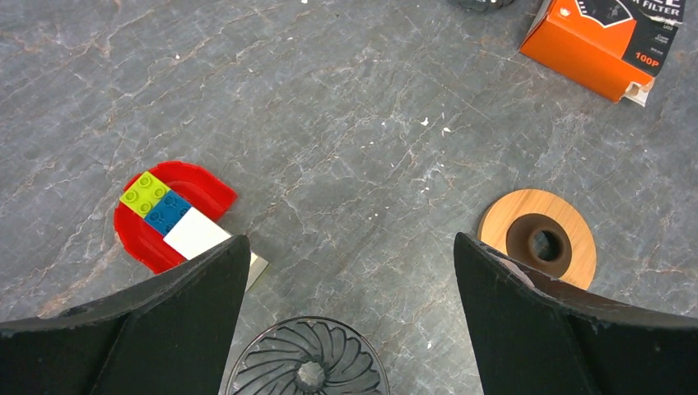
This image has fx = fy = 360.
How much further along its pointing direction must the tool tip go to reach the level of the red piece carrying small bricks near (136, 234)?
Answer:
9.2 cm
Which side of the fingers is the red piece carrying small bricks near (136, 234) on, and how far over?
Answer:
left: 18.8 cm
